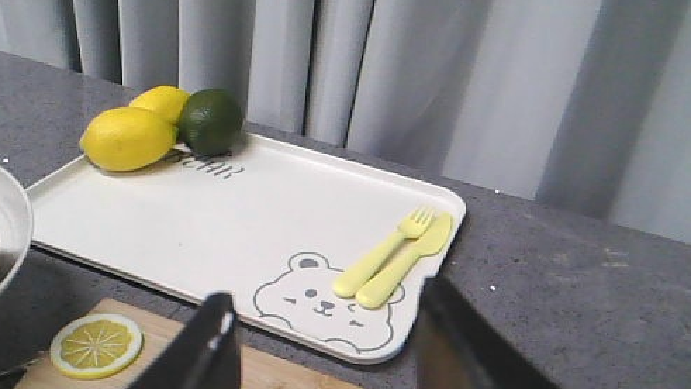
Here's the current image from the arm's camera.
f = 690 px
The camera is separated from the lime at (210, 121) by 27.9 inches.
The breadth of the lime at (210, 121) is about 2.6 inches.
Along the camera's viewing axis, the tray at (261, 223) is 25.3 inches out.
